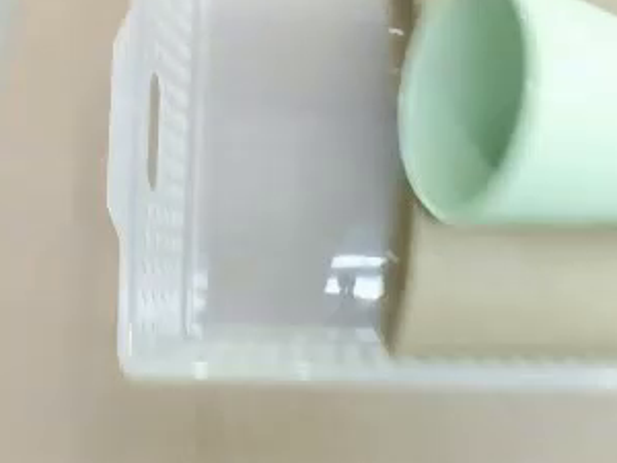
Query: How much further from the camera does the basket @ (x=169, y=159) appear to be than the mint green cup @ (x=601, y=136)?
Result: approximately 5.1 inches
Query: Work out how far the surface at (x=379, y=235) is from the camera's viewpoint.
Result: approximately 14.0 inches
Query: Please estimate how far the mint green cup @ (x=601, y=136) lies from the surface at (x=186, y=287).
Result: approximately 8.4 inches
Query: Find the depth of the surface at (x=402, y=354).
Result: approximately 11.2 inches
Query: is the camera less than 8.7 inches away from the surface at (x=186, y=287)
Return a boolean.
Result: false
Query: What is the Euclidean distance between the surface at (x=46, y=410) and the basket @ (x=169, y=159)?
Result: approximately 5.7 inches
Query: What is the depth value of the surface at (x=46, y=410)?
Result: approximately 14.3 inches
